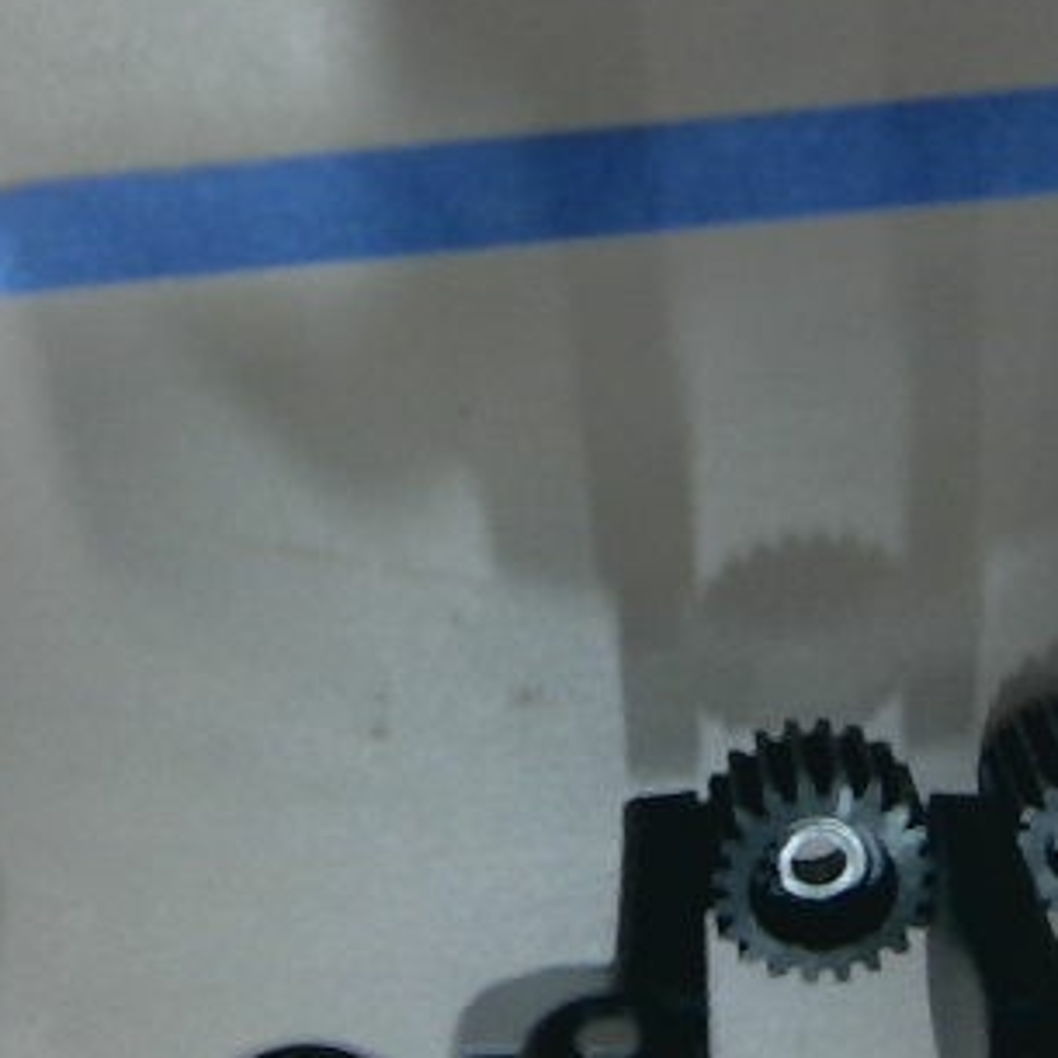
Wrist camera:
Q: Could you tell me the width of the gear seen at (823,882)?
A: 0.02 m.
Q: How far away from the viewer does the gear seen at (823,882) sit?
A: 0.16 m.
